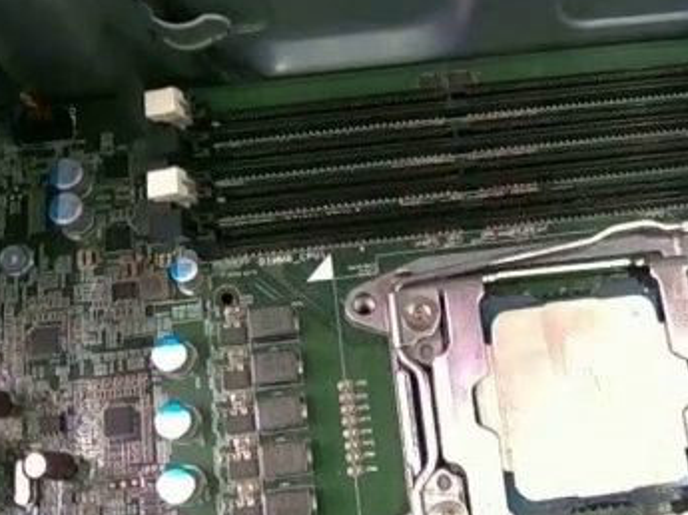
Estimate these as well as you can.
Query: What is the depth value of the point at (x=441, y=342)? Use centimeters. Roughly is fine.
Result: 18
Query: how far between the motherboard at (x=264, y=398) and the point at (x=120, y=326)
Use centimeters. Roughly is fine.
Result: 4
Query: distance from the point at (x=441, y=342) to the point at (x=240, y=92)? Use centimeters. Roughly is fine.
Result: 8
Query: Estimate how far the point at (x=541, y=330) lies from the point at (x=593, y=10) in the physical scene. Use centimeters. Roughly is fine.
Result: 8
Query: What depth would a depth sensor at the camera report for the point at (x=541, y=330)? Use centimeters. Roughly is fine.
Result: 18
